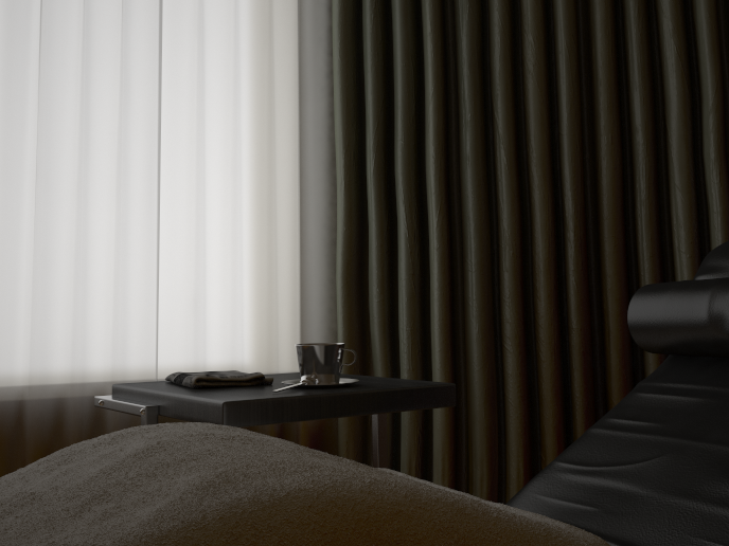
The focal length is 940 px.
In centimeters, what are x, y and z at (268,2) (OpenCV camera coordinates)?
(-29, -83, 279)

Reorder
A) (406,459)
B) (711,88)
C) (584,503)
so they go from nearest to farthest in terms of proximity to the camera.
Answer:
(584,503), (711,88), (406,459)

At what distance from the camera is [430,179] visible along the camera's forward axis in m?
2.67

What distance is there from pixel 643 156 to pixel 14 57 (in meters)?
1.73

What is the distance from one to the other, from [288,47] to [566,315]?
1.17 meters

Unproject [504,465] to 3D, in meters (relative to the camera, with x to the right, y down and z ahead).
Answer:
(0.39, 0.53, 2.64)

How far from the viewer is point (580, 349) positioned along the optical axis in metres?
2.57

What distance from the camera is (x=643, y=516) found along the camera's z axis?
1.37 m

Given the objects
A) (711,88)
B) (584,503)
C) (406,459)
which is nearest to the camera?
(584,503)

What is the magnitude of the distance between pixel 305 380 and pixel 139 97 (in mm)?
1228

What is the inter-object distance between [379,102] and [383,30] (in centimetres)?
23

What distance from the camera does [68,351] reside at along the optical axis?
8.31 ft

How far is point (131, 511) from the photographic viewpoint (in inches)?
35.0

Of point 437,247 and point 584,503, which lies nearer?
point 584,503

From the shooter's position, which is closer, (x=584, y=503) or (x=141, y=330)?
(x=584, y=503)

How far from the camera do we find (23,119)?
2496 mm

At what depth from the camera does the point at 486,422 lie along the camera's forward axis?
2593mm

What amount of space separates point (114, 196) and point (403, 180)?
2.67ft

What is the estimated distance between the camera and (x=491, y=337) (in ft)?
8.59

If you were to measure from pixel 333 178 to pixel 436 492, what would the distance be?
2.02 metres

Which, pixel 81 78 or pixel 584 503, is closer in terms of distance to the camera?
pixel 584 503

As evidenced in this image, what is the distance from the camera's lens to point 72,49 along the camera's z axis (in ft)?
8.41

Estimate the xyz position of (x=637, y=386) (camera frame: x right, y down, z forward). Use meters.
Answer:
(0.50, 0.21, 1.74)
